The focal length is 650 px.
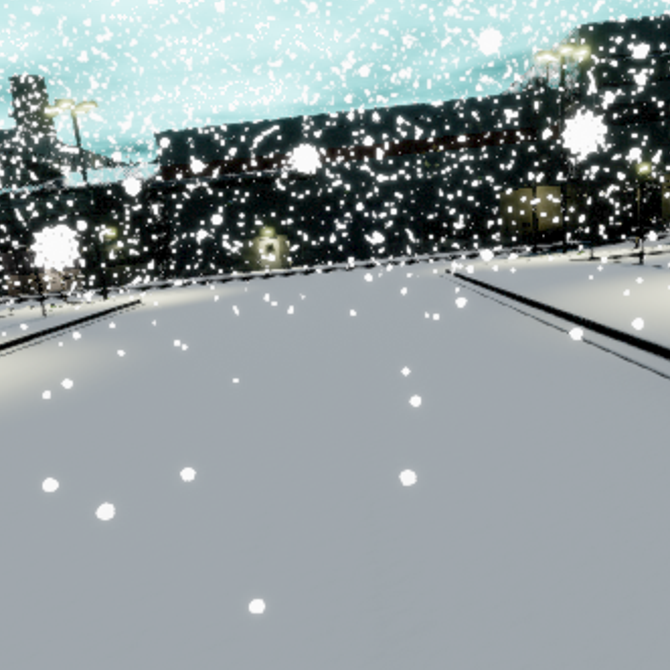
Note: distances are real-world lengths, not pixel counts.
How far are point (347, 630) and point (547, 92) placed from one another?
50.1 metres

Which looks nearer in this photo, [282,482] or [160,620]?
[160,620]

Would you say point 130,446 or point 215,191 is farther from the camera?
point 215,191

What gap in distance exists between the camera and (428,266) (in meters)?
40.5

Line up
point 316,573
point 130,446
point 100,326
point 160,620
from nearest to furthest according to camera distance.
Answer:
point 160,620 < point 316,573 < point 130,446 < point 100,326

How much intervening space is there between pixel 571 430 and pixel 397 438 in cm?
202

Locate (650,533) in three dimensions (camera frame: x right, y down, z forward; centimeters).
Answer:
(242, 153, 484)

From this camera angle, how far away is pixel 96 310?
28293 millimetres

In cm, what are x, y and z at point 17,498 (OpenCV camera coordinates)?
(-347, 182, 696)

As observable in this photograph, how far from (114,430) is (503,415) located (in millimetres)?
5534

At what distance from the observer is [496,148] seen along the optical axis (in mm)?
49985

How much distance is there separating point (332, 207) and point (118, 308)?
25126mm

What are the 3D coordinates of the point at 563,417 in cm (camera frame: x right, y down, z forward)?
(283, 105, 794)

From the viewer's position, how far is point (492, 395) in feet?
30.3

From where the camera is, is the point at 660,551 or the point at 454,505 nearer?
the point at 660,551

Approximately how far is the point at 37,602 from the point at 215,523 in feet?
5.25

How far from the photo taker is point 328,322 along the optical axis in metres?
18.9

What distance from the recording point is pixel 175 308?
28492 millimetres

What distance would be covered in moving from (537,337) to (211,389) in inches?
267

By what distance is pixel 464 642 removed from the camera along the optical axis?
3.75m

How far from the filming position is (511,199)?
3937cm

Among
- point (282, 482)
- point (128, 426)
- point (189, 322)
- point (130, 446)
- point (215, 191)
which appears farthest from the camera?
point (215, 191)

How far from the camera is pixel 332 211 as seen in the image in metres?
51.1
